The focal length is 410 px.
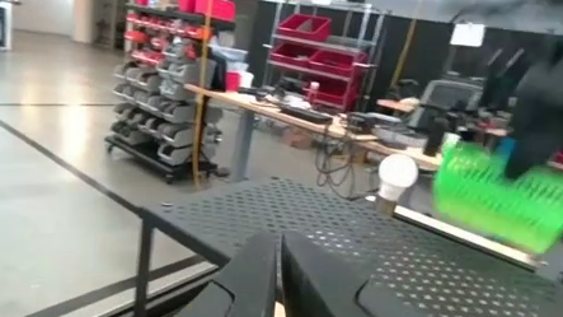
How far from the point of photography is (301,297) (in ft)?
0.271

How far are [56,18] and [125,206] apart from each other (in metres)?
4.257

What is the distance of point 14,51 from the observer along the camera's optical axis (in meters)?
5.686

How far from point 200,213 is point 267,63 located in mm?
5193

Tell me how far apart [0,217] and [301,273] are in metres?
2.580

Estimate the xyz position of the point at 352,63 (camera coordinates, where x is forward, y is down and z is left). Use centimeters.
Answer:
(495.2, -110.3, -80.9)

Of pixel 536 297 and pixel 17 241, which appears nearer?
pixel 536 297

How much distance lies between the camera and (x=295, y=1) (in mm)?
5186

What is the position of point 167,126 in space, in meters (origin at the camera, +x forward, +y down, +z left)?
(3.073, -0.240, 0.873)

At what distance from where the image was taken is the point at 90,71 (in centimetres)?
555.0

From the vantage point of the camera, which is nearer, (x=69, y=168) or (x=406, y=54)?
(x=69, y=168)

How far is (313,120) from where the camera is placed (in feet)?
7.514

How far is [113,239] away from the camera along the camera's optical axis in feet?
6.969

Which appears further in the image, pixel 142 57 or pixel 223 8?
pixel 142 57

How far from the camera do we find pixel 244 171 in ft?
10.091

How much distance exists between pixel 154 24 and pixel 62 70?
3.046m

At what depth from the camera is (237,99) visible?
255.7 centimetres
